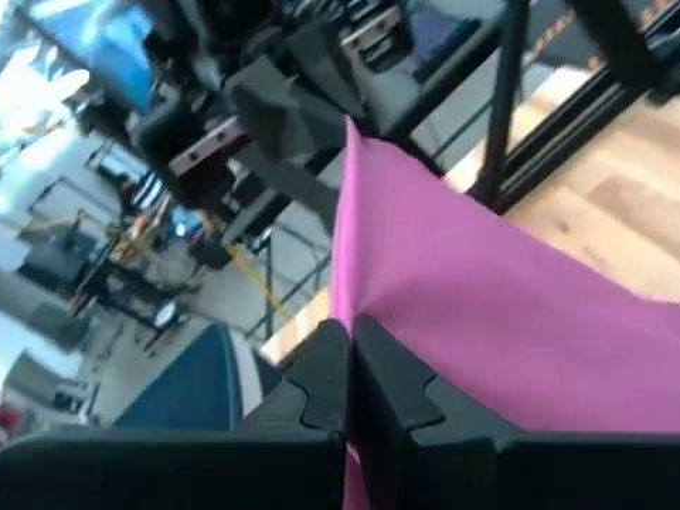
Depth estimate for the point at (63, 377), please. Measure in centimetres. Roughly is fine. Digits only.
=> 340
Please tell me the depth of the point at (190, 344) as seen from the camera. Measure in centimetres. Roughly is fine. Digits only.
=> 42
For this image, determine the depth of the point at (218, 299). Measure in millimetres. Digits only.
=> 3538
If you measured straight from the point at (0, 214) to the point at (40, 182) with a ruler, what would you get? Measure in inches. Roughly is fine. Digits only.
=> 18
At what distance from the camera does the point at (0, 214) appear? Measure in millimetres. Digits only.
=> 3945
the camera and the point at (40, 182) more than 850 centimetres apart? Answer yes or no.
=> no
